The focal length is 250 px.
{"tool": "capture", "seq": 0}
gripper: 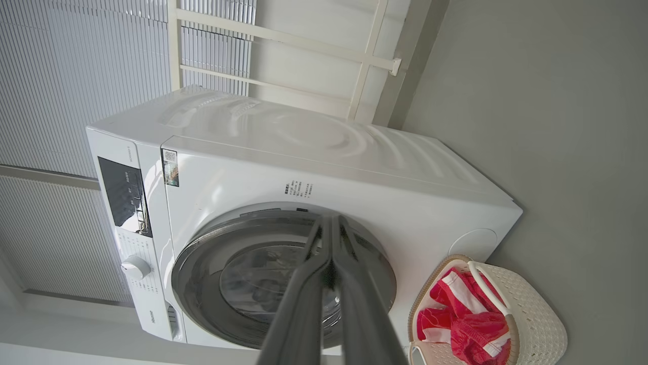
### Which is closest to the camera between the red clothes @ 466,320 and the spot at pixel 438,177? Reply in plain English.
The nearer one is the red clothes @ 466,320.

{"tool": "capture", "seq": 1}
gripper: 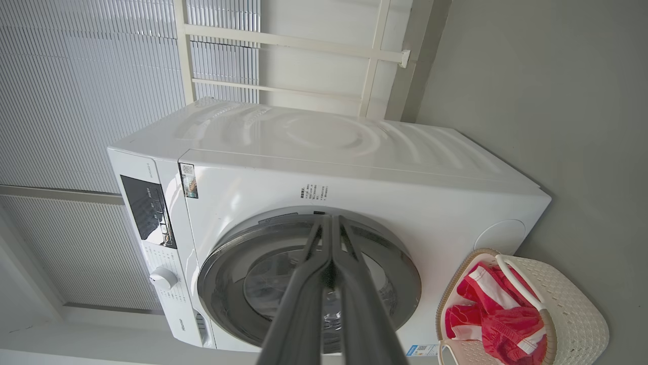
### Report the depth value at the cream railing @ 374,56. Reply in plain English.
1163 mm.

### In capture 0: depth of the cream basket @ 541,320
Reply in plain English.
It's 391 mm away.

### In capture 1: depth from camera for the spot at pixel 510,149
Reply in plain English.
About 613 mm.

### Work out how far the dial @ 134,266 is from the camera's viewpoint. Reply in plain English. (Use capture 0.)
Looks like 527 mm.

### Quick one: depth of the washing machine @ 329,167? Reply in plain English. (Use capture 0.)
468 mm, roughly.

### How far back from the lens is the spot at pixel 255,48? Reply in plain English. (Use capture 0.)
Approximately 1253 mm.

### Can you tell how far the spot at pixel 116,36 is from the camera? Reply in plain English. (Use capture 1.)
The depth is 1215 mm.

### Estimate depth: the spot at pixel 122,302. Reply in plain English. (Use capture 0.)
It's 2182 mm away.

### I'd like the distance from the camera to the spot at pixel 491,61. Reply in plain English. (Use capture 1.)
Maybe 705 mm.

